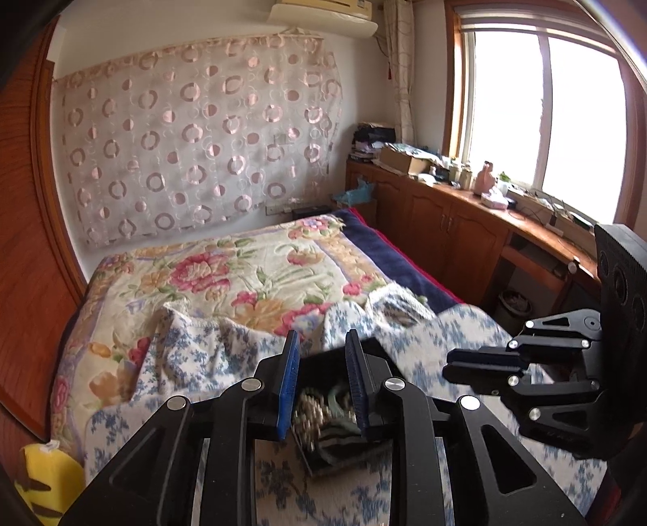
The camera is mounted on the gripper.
So how far away from us is the flowered bedspread @ (227,275) in this picture?
(A) 185.6 cm
(B) 95.4 cm
(C) 701.8 cm
(D) 360.9 cm
(B)
The black jewelry tray @ (323,359) or the spot at pixel (146,236), farther from camera?
(A) the black jewelry tray @ (323,359)
(B) the spot at pixel (146,236)
(B)
Order the spot at pixel (193,317) and the spot at pixel (488,213) by distance to the camera: which is closest?
(A) the spot at pixel (193,317)
(B) the spot at pixel (488,213)
(A)
